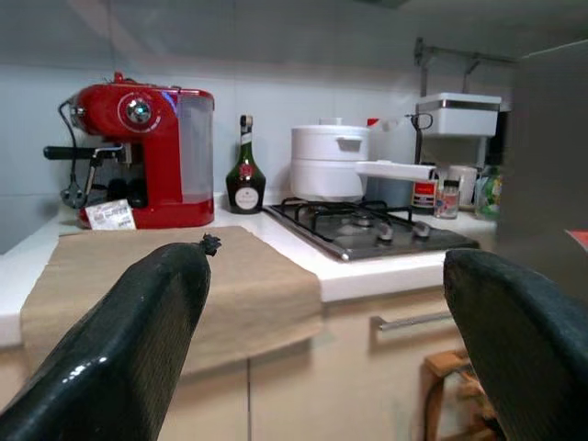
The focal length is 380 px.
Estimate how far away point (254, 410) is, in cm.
52.3
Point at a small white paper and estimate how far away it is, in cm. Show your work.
Location: (113, 215)
Endpoints: (107, 202), (113, 230)
Size in the image = √((113 − 107)² + (230 − 202)²) = 29 px
Physical size ≈ 5.4 cm
Distance from the camera = focal length × physical size ÷ size in the image = 380 × 5.4 ÷ 29 = 70.8 cm
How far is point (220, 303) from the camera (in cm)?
44.1
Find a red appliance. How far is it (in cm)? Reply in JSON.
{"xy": [162, 124], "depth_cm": 70.0}
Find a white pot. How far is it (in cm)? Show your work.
Location: (332, 165)
Endpoints: (362, 127), (362, 196)
Size in the image = 196 − 127 = 69 px
Physical size ≈ 15.5 cm
Distance from the camera = focal length × physical size ÷ size in the image = 380 × 15.5 ÷ 69 = 85.4 cm
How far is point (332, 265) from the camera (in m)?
0.558
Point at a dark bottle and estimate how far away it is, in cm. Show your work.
Location: (245, 179)
Endpoints: (245, 115), (245, 213)
Size in the image = 213 − 115 = 98 px
Physical size ≈ 23.2 cm
Distance from the camera = focal length × physical size ÷ size in the image = 380 × 23.2 ÷ 98 = 90.0 cm
